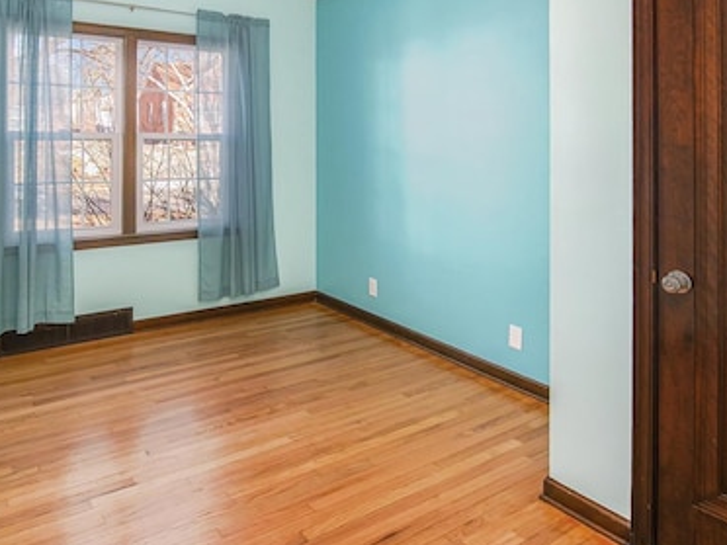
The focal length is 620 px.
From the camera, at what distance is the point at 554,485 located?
2540mm

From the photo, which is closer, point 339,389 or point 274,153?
point 339,389

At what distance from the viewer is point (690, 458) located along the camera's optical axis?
212 cm

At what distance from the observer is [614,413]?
2312 mm

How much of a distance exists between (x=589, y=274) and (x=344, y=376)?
6.22ft

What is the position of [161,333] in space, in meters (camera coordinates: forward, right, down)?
(4.62, -1.50, 0.43)

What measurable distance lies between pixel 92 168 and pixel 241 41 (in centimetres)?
147

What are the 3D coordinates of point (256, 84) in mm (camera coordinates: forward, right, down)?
(4758, -843, -1484)

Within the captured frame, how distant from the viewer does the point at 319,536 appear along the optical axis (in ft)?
7.63

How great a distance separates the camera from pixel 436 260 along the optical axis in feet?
13.8

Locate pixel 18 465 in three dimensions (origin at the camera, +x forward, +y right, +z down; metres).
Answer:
(2.77, -1.51, 0.84)

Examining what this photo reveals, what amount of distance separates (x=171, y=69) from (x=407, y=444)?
10.6 ft

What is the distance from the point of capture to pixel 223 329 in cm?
475

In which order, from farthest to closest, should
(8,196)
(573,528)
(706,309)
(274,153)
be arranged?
1. (274,153)
2. (8,196)
3. (573,528)
4. (706,309)

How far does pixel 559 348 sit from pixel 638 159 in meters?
0.78

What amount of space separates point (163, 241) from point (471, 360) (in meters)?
2.40

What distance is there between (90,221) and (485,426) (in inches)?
119

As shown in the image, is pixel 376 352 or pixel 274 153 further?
pixel 274 153

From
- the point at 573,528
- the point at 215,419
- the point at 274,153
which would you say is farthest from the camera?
the point at 274,153

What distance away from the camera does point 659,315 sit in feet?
7.03

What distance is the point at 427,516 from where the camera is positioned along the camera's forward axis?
2454 mm

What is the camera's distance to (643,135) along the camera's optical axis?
2.08 m

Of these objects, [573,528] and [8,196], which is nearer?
[573,528]
